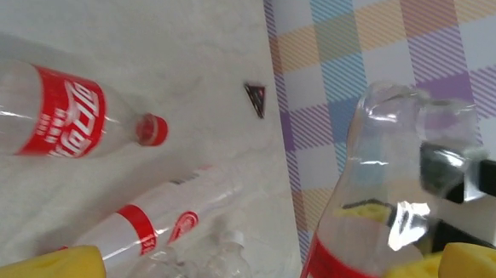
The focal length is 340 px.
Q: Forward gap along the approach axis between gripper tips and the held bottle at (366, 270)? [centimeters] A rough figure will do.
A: Approximately 7 centimeters.
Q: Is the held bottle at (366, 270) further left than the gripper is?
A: No.
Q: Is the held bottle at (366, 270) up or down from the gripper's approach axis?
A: Down.
